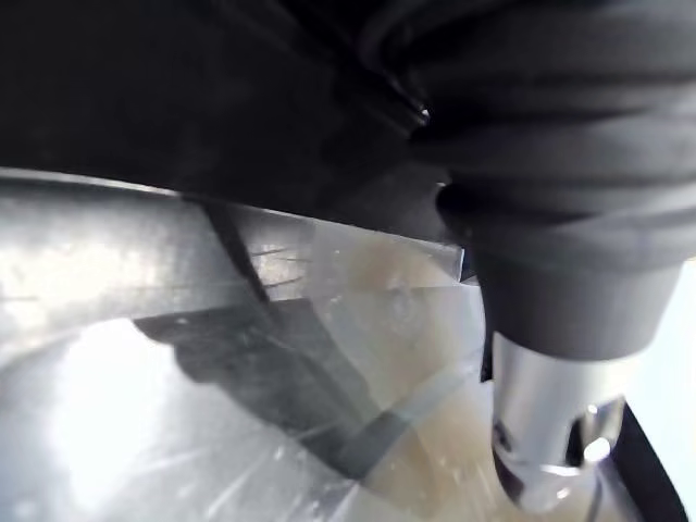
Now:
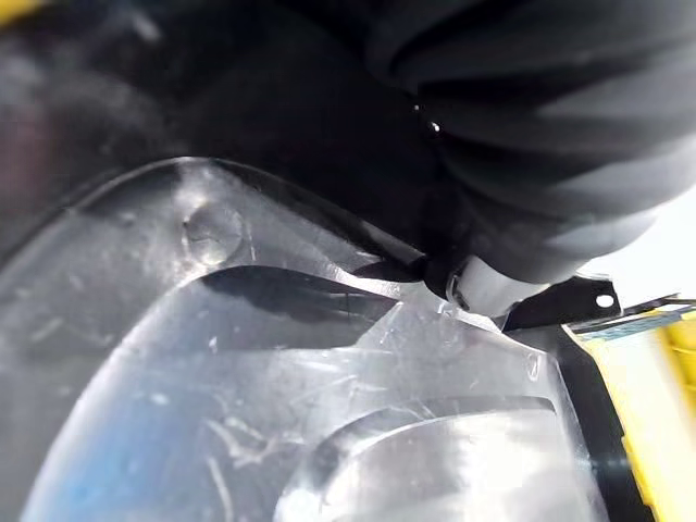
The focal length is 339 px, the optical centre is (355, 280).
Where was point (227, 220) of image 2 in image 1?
out of view
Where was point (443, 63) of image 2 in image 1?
on the gripper
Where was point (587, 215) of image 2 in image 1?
moved
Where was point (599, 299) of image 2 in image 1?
out of view
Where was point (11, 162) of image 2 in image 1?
out of view
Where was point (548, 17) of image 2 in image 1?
on the gripper
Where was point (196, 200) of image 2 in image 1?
out of view
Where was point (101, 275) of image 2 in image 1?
out of view
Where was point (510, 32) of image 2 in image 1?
on the gripper
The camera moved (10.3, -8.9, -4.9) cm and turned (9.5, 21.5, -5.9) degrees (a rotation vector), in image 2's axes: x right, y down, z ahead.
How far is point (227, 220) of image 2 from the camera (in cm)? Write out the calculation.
Match in image 1: out of view, so can't triangulate
Estimated depth ≈ 12.3 cm
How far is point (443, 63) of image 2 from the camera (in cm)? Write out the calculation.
Match in image 1: it moves with the camera, so can't triangulate
Estimated depth ≈ 7.2 cm
